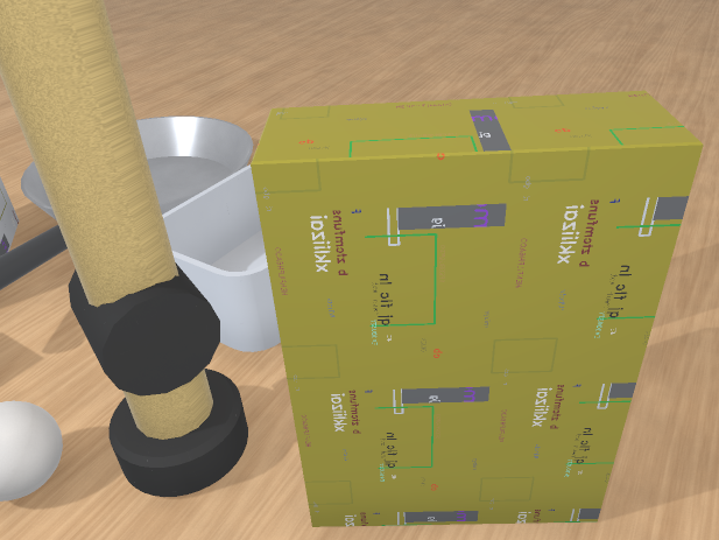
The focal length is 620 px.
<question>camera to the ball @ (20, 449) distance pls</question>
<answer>345 mm.</answer>
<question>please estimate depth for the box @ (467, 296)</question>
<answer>250 mm.</answer>
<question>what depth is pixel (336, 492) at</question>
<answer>326 mm.</answer>
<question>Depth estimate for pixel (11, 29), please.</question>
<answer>227 mm.</answer>
